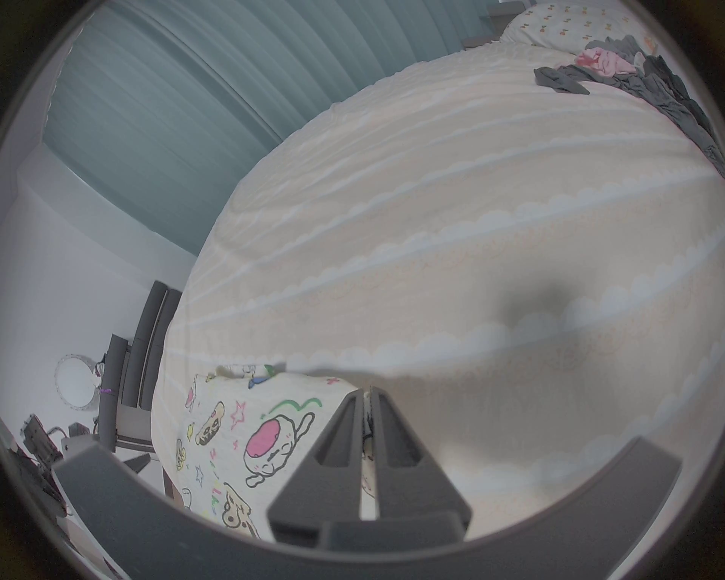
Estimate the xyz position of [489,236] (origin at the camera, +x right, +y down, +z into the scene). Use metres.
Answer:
(0.087, -0.037, 0.116)

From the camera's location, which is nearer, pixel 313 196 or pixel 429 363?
pixel 429 363

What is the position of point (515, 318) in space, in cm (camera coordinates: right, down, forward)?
(8.5, 1.5, 9.0)

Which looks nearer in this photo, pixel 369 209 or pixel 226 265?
pixel 369 209

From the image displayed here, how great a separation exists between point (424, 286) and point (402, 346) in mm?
42

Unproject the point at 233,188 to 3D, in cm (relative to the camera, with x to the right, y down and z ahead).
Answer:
(-102.3, -81.0, 127.0)

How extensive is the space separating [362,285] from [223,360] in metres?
0.230

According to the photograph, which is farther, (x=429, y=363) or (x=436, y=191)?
(x=436, y=191)

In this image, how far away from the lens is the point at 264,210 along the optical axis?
386 mm

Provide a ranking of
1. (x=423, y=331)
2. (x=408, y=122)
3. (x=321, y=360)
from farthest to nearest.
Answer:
(x=408, y=122) → (x=321, y=360) → (x=423, y=331)

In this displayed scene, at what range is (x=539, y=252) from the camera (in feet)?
0.310

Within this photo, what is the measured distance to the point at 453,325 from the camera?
0.352 feet

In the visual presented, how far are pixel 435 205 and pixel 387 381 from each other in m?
0.140

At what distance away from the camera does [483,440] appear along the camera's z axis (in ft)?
0.240

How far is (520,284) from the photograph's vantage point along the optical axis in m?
0.095

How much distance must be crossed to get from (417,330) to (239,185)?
4.303 feet

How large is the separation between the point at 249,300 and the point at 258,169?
3.054 feet

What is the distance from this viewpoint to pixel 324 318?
0.530 feet

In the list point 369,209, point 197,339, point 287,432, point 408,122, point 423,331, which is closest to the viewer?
point 287,432

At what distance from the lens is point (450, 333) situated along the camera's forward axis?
10.6 cm

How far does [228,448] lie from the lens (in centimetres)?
9.7

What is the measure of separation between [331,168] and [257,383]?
324 mm

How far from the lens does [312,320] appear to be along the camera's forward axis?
6.60 inches
